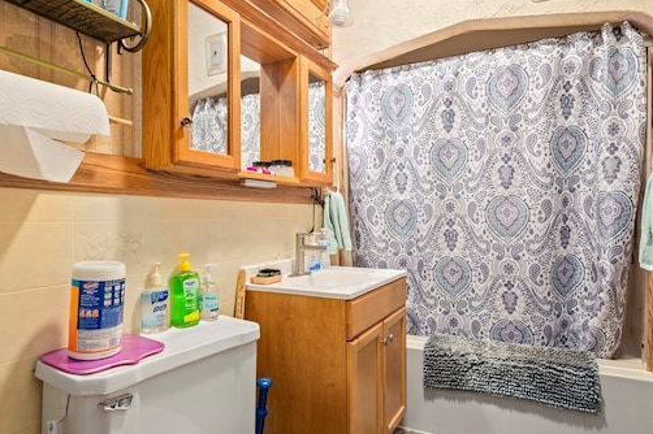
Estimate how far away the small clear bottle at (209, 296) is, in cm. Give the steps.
Endpoints: (210, 265), (209, 320)
Real span ≈ 19.0 cm
Span in pixels = sqrt((210 - 209)^2 + (320 - 265)^2) = 55 px
Focal length ≈ 390 px
Depth = focal length * real span / span in pixels = 390 * 19.0 / 55 = 134.7 cm
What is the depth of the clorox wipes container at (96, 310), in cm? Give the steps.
Endpoints: (99, 260), (93, 360)
Real span ≈ 22.7 cm
Span in pixels = sqrt((99 - 93)^2 + (360 - 260)^2) = 100 px
Depth = focal length * real span / span in pixels = 390 * 22.7 / 100 = 88.5 cm
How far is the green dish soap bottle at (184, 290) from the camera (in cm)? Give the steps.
Endpoints: (183, 253), (185, 327)
Real span ≈ 24.1 cm
Span in pixels = sqrt((185 - 183)^2 + (327 - 253)^2) = 74 px
Depth = focal length * real span / span in pixels = 390 * 24.1 / 74 = 127.0 cm
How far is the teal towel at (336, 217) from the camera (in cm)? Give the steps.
Endpoints: (331, 190), (340, 250)
Real span ≈ 32.8 cm
Span in pixels = sqrt((340 - 331)^2 + (250 - 190)^2) = 61 px
Depth = focal length * real span / span in pixels = 390 * 32.8 / 61 = 209.7 cm
